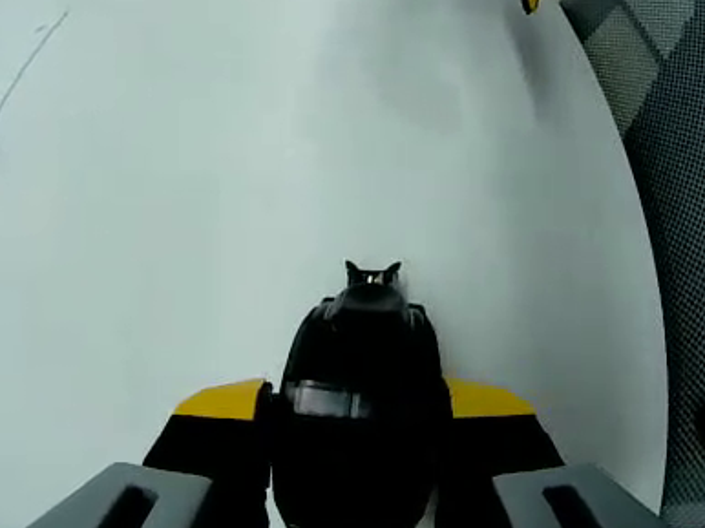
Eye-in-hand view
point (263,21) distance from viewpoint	0.27 m
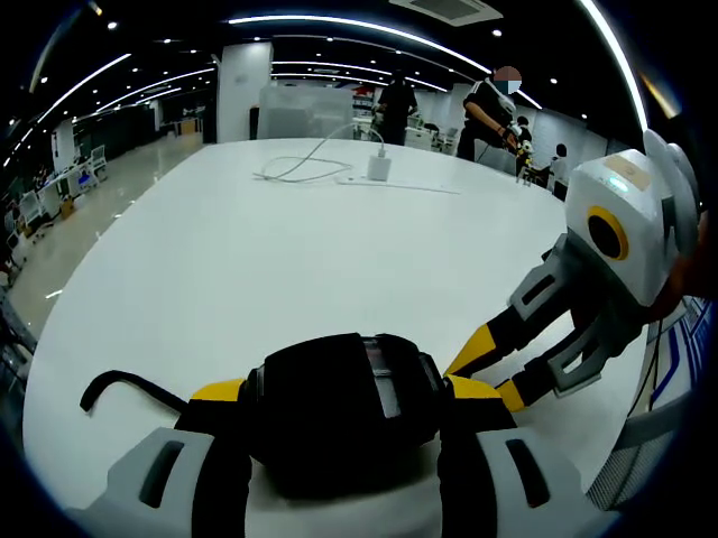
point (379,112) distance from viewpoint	2.45 m
